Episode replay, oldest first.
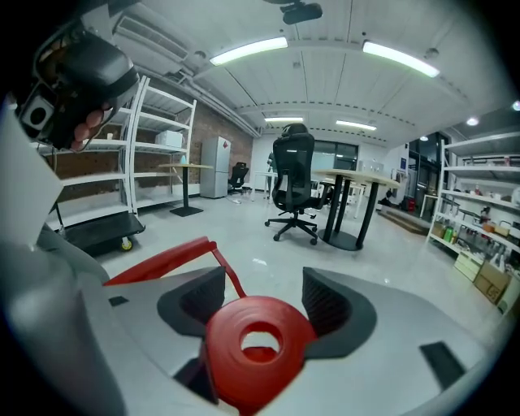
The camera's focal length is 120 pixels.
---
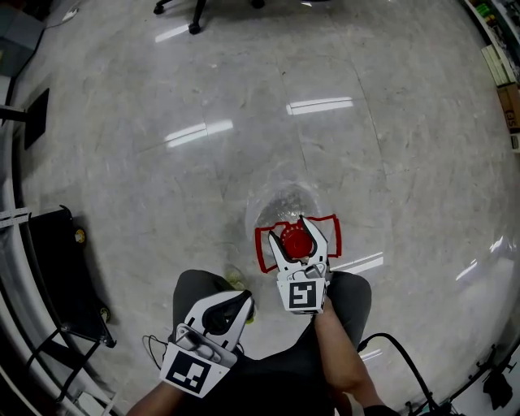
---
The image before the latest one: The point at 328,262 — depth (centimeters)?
I'd estimate 89 cm.
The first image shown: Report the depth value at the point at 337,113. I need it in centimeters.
Roughly 282 cm from the viewpoint.
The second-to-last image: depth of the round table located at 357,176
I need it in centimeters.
About 88 cm from the camera.
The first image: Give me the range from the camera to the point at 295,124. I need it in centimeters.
Close to 98 cm.
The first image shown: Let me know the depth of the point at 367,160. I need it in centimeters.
Around 355 cm.
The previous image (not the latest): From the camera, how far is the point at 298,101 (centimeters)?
I'd estimate 269 cm.
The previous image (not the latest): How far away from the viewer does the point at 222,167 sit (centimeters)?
I'd say 294 cm.
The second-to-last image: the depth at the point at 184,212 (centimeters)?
Estimated at 169 cm.
